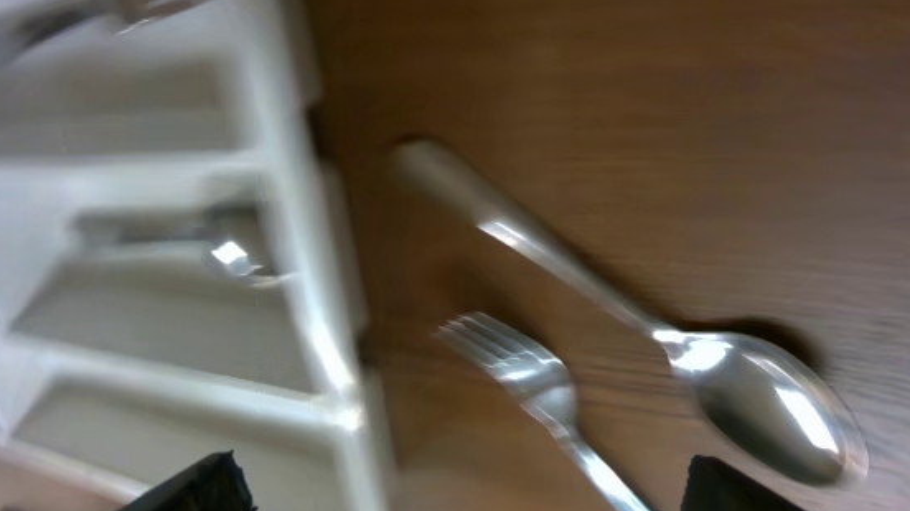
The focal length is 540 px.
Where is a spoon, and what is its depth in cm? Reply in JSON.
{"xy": [767, 401], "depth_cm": 19.4}
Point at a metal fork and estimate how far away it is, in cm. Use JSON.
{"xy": [518, 361], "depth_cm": 23.0}
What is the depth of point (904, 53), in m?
0.138
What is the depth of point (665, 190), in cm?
17.7
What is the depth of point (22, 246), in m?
0.317
